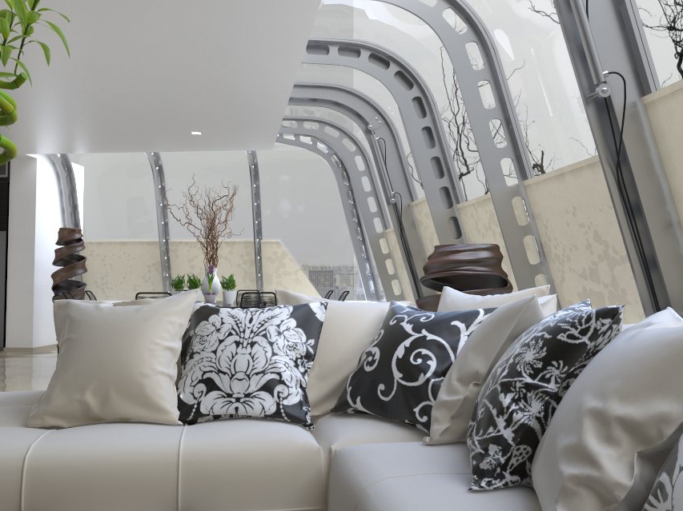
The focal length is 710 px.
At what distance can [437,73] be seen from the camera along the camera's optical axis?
6.25 m

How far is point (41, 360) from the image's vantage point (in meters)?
9.37

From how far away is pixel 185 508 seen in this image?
2.22 m

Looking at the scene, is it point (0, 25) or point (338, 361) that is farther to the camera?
point (338, 361)

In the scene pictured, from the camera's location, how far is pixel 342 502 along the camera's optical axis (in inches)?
78.2

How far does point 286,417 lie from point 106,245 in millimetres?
10019

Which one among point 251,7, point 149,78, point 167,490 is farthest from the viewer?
point 149,78

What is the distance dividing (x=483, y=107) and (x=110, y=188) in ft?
26.5

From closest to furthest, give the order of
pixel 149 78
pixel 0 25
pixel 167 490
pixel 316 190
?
pixel 0 25, pixel 167 490, pixel 149 78, pixel 316 190

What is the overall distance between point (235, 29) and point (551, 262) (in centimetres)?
290

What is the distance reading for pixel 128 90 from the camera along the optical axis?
23.0ft

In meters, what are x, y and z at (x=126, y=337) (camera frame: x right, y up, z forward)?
(-0.79, -0.30, 2.62)

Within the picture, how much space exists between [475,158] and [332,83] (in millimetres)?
2512

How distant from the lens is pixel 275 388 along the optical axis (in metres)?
2.57

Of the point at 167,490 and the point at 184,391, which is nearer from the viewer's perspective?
the point at 167,490

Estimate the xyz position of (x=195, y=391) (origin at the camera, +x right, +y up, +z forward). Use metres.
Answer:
(-0.53, -0.50, 2.61)

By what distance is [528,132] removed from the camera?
16.3 ft

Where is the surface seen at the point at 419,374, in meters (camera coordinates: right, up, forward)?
(0.27, -0.41, 2.45)

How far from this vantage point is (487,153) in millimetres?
5151

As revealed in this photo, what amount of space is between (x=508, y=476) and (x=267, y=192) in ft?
32.8

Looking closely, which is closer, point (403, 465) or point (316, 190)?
point (403, 465)

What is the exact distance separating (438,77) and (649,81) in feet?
9.58

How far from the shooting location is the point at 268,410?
8.31ft
